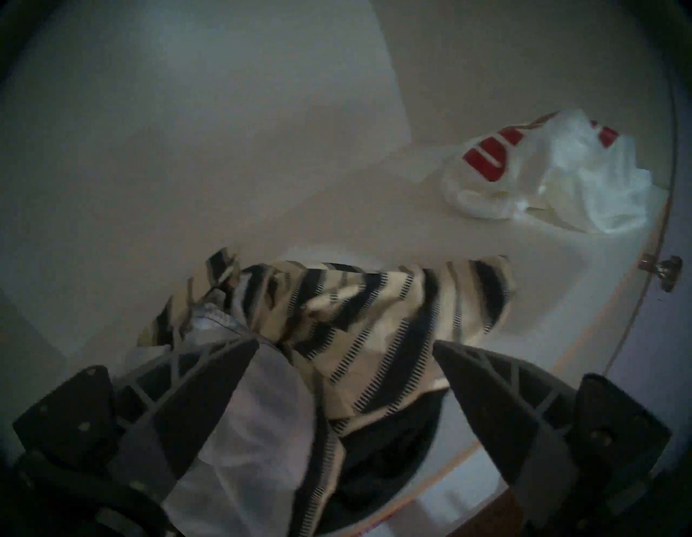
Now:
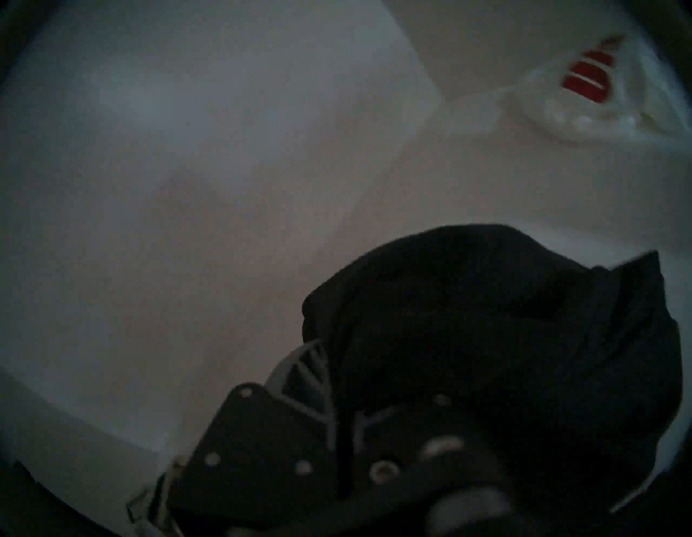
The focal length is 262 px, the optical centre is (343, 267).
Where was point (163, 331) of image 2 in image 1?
[97, 258]
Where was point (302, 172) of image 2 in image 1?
[252, 163]
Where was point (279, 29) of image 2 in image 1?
[271, 36]
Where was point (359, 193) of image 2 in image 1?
[302, 198]
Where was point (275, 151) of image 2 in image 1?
[233, 139]
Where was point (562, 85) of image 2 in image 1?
[465, 157]
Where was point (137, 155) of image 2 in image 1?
[119, 110]
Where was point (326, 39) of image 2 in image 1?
[311, 55]
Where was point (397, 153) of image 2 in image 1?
[349, 174]
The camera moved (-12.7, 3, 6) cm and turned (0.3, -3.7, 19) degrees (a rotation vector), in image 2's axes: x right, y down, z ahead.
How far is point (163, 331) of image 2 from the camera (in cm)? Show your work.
Same point in image 1: (97, 258)
Lens distortion: too large to triangulate
Estimated depth ≈ 39.8 cm
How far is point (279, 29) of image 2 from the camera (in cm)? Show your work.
Same point in image 1: (271, 36)
Lens distortion: too large to triangulate
Estimated depth ≈ 36.1 cm
